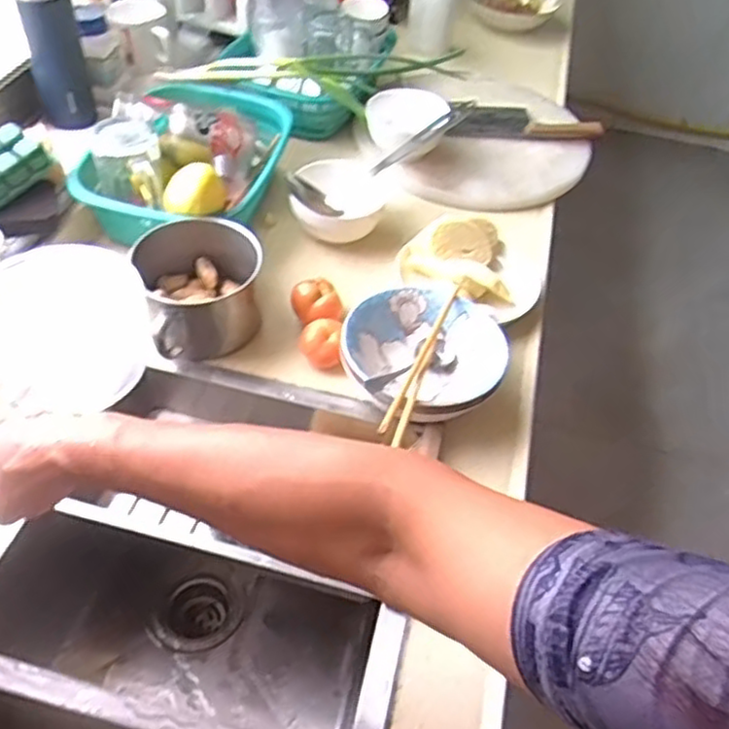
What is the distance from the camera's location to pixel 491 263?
92.1 cm

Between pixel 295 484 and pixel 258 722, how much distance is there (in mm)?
514

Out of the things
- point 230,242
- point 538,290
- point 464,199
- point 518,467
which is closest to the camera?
point 518,467

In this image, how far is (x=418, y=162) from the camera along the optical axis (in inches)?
42.08

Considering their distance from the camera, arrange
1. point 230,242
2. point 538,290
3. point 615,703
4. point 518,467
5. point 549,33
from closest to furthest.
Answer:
point 615,703, point 518,467, point 230,242, point 538,290, point 549,33

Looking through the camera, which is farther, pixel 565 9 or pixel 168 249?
pixel 565 9

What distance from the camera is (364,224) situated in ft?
3.01

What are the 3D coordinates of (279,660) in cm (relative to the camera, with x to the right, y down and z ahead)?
(-9.4, 32.8, 77.8)

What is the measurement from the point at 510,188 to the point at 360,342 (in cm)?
43.2

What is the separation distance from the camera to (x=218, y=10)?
120.7 centimetres

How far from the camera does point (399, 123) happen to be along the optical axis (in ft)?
3.42

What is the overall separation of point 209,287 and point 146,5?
1.868 ft

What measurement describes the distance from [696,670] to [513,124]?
1.15 meters

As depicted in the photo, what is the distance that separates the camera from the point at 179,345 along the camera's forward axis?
767mm

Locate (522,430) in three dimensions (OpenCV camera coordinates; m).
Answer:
(0.172, 0.071, 0.764)

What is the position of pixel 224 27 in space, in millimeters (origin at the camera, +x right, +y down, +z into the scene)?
(-243, -584, 1215)

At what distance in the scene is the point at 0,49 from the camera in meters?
0.89

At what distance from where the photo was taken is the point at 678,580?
0.22 meters

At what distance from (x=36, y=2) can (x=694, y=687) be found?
3.273 feet

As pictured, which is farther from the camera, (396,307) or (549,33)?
(549,33)

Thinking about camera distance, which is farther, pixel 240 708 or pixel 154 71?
pixel 154 71

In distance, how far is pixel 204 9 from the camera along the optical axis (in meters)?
1.20

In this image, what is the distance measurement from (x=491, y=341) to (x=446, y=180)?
38.5 centimetres
